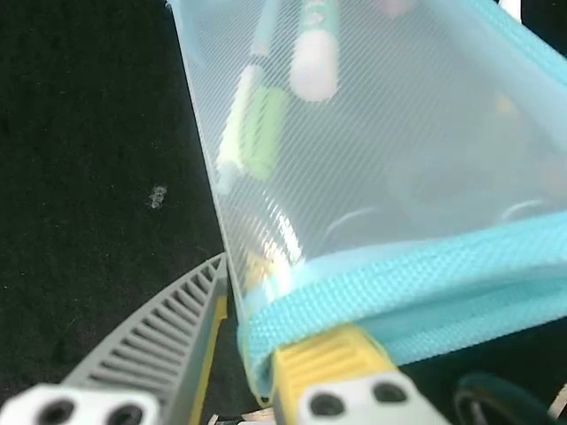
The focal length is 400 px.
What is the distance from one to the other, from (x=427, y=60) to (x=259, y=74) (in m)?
0.074

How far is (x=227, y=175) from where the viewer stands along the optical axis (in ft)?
0.527

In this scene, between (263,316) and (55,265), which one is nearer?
(263,316)

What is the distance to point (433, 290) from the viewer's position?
93 mm

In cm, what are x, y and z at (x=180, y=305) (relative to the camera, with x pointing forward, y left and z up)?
(10.8, 2.5, -2.6)

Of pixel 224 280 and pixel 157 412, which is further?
pixel 224 280

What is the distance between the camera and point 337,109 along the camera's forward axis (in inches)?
6.64

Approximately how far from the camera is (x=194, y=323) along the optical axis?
10.2cm

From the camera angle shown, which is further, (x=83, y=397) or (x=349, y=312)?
(x=349, y=312)

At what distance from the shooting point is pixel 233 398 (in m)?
0.250

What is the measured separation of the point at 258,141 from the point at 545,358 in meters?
0.225

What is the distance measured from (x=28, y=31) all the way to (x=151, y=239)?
14.0cm

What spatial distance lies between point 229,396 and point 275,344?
178 millimetres

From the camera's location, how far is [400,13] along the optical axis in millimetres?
189

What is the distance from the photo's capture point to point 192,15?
217 millimetres

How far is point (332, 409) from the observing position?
0.076 meters

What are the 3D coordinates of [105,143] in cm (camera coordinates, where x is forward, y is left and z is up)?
(24.0, 10.0, 3.8)
